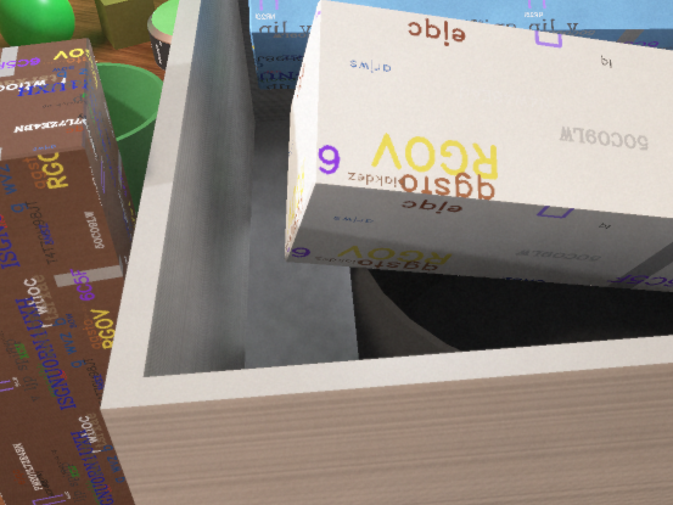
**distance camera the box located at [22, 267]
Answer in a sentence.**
The box located at [22, 267] sits 303 millimeters from the camera.

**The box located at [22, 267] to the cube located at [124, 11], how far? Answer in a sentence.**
The segment joining the box located at [22, 267] and the cube located at [124, 11] has a length of 453 millimeters.

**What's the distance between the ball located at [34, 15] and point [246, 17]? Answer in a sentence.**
The vector from the ball located at [34, 15] to point [246, 17] has a length of 197 millimeters.

